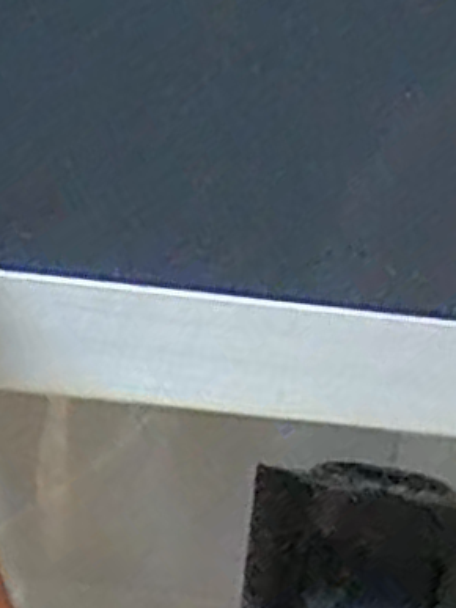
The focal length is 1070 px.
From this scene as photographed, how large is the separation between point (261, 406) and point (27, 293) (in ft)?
0.347

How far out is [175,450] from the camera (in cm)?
68.5

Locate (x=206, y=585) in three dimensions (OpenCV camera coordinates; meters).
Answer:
(-0.014, 0.182, 0.681)

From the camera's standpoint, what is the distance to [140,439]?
0.700 m

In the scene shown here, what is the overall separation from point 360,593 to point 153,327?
151mm

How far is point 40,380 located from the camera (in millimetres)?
461

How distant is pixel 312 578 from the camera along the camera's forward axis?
0.474 metres

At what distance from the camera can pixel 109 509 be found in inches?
28.13

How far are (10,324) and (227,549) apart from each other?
0.282m

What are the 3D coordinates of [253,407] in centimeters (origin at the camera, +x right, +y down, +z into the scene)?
(1.1, 4.3, 44.7)

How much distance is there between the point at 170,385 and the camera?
1.471 feet

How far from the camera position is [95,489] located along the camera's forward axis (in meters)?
0.718

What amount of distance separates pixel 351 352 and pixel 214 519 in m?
0.273

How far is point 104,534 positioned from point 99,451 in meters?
0.057

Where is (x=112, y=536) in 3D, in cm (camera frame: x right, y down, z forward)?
(-7.8, 15.7, 71.3)

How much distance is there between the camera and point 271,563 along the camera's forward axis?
48.2cm

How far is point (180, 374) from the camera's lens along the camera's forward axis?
44.6 centimetres

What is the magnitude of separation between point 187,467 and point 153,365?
248 mm
